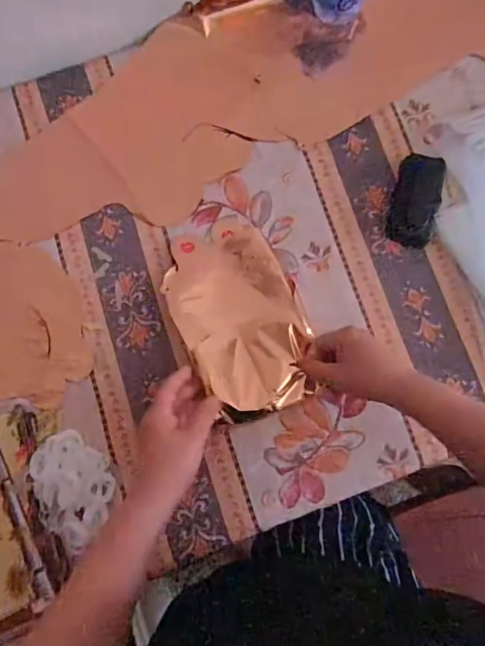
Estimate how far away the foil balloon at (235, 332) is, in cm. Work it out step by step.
Edge pixels: (186, 235), (272, 412)
Actual span ≈ 21.4 cm
Span in pixels = √((272 - 186)² + (412 - 235)²) = 197 px
Focal length ≈ 460 px
Depth = focal length × actual span / span in pixels = 460 × 21.4 / 197 = 50.0 cm
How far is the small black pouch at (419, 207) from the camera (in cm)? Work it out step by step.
Edge pixels: (427, 155), (402, 246)
Actual span ≈ 11.0 cm
Span in pixels = √((427 - 402)² + (246 - 155)²) = 94 px
Depth = focal length × actual span / span in pixels = 460 × 11.0 / 94 = 53.8 cm
